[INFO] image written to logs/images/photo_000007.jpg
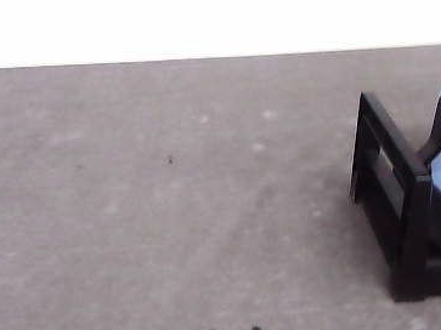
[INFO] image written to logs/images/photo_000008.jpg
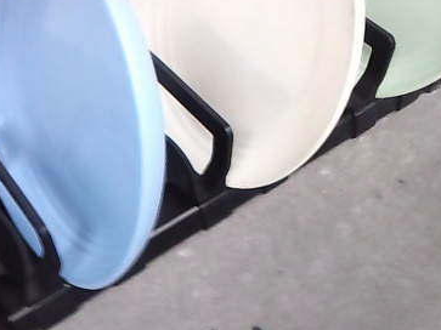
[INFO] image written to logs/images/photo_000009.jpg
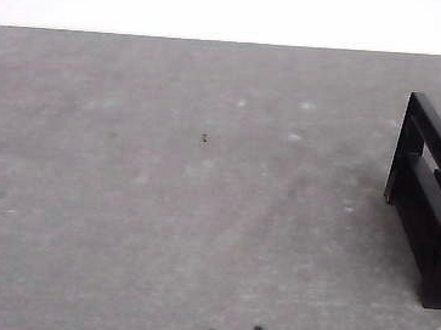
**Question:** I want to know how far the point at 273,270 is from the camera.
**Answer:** 32.0 cm

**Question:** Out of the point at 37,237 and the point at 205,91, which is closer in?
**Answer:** the point at 37,237

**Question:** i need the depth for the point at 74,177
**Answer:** 40.6 cm

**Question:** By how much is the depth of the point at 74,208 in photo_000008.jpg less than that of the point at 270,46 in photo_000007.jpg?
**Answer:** 37.1 cm

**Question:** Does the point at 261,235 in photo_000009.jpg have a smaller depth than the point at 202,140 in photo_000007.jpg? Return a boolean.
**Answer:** true

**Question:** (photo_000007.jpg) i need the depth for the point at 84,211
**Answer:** 41.0 cm

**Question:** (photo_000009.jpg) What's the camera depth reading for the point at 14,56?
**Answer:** 63.6 cm

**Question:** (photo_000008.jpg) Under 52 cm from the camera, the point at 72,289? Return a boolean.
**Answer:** true

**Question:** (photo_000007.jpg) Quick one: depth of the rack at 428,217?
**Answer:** 28.1 cm

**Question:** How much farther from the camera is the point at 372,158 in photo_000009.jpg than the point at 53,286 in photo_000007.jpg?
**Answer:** 12.1 cm

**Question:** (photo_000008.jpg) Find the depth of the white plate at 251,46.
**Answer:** 38.0 cm

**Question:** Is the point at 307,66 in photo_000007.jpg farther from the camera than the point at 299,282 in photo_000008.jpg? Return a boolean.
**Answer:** true

